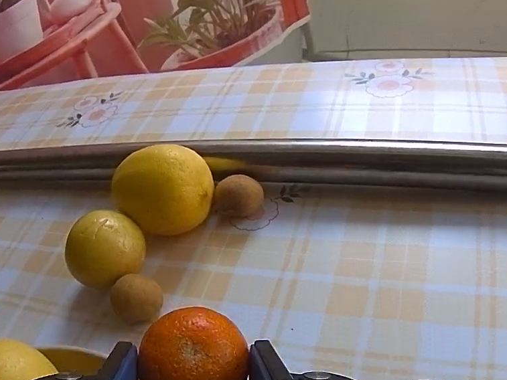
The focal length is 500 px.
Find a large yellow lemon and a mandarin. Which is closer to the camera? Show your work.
Large yellow lemon: pixel (162, 184), depth ≈ 27.9 cm
Mandarin: pixel (191, 353), depth ≈ 13.2 cm
Depths: 13.2 < 27.9
Closer to the camera: mandarin
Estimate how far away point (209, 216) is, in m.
0.315
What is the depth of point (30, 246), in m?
0.352
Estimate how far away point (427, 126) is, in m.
0.310
